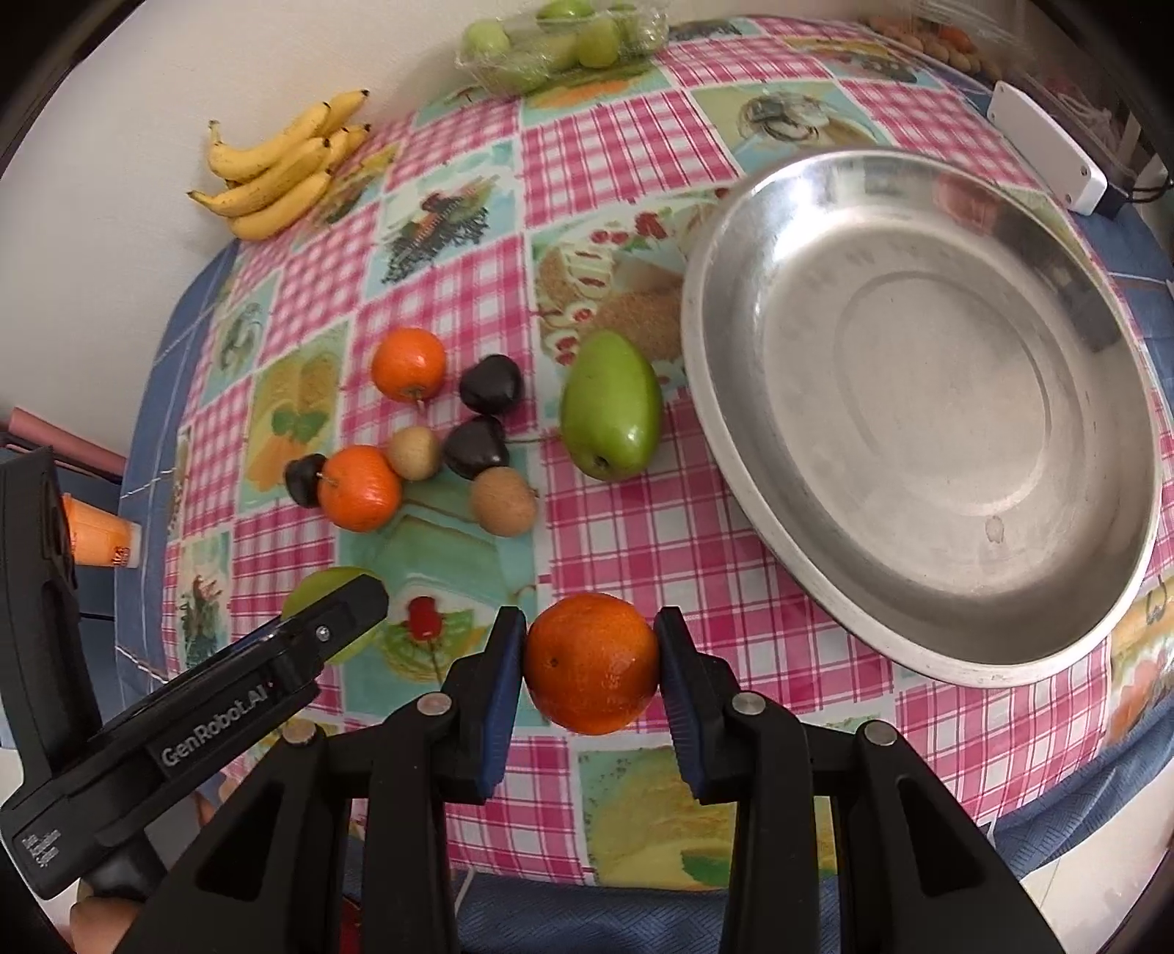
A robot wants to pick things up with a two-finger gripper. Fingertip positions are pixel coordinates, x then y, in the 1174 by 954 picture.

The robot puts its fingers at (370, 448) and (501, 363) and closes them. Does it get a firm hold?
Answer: No

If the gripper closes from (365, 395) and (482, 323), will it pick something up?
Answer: Yes

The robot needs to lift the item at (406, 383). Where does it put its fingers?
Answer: [[365, 418], [488, 331]]

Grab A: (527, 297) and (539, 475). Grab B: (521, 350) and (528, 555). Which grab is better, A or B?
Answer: B

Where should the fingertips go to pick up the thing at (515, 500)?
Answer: [[513, 353], [523, 555]]

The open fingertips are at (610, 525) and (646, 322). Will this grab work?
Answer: Yes

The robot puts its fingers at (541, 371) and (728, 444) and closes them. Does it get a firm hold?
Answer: No

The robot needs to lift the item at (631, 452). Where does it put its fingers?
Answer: [[609, 509], [627, 332]]

